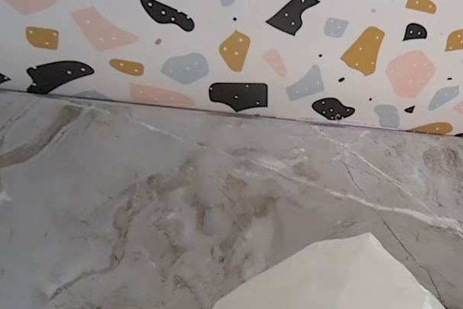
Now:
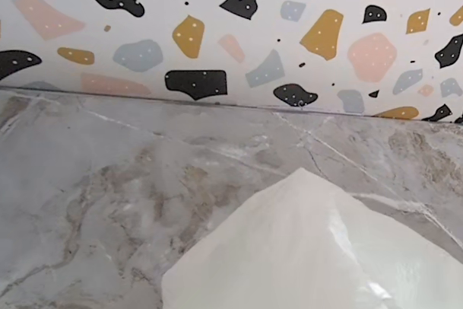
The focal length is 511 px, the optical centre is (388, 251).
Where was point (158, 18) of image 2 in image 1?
[206, 33]
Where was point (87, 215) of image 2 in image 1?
[133, 223]
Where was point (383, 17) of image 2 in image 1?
[423, 34]
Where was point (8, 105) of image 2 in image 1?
[62, 113]
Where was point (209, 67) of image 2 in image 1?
[252, 80]
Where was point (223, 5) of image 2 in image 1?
[269, 21]
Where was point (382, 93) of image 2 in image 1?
[418, 108]
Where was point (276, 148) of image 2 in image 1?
[313, 161]
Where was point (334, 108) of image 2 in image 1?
[370, 122]
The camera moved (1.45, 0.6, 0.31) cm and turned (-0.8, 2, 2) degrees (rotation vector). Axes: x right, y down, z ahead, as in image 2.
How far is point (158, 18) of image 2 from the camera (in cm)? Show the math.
Match in image 1: (206, 33)
Lens distortion: small, but non-square pixels can throw off triangulation
Estimated depth ≈ 40.6 cm
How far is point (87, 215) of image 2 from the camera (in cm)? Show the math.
Match in image 1: (133, 223)
Lens distortion: small
Corrected for the turn = (133, 223) rotated by (0.8, -2, -2) degrees = (109, 225)
Parallax in x = 109 − 87 = 22 px
Pixels from centre = 109 − 388 = -279 px
Depth = (focal length × move right − pixels from centre × move ahead) ÷ parallax = (511 × 1.45 − (-279) × 0.31) ÷ 22 = (740.95 − (-86.49)) ÷ 22 = 827.44 ÷ 22 = 37.6 cm
